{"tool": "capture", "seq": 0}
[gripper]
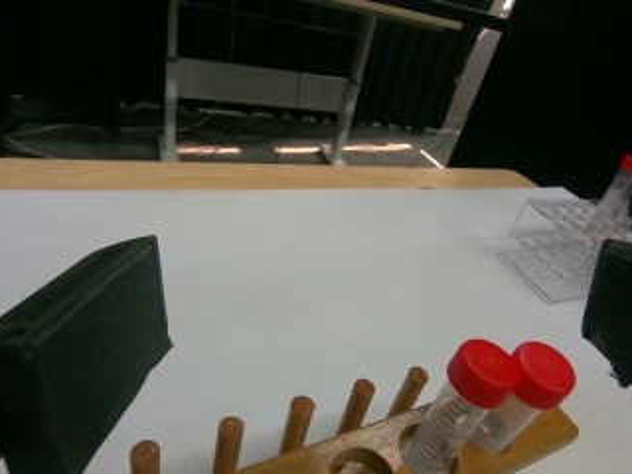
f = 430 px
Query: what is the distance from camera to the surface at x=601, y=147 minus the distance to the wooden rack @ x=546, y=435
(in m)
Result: Roughly 0.96 m
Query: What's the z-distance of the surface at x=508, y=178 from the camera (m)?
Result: Roughly 0.71 m
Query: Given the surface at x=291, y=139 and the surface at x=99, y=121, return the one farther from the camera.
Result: The surface at x=291, y=139
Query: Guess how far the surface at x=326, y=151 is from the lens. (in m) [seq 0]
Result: Roughly 2.11 m
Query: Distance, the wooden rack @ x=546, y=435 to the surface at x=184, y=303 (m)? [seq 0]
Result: Roughly 0.24 m
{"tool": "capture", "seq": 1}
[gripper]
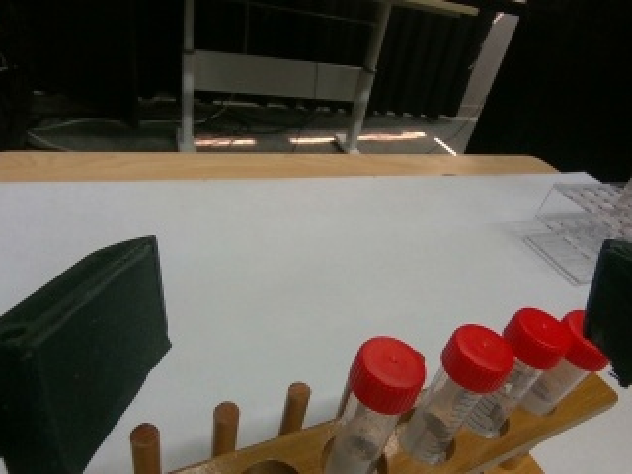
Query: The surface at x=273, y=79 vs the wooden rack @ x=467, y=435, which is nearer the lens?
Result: The wooden rack @ x=467, y=435
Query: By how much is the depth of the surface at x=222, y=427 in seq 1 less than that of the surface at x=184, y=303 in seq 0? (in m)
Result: 0.14 m
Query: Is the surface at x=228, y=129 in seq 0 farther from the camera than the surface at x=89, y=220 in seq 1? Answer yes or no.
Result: Yes
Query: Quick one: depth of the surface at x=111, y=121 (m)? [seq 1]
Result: Roughly 1.88 m
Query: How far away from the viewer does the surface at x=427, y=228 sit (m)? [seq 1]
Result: Roughly 0.45 m
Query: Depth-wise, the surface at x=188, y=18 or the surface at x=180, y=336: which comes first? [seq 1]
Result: The surface at x=180, y=336
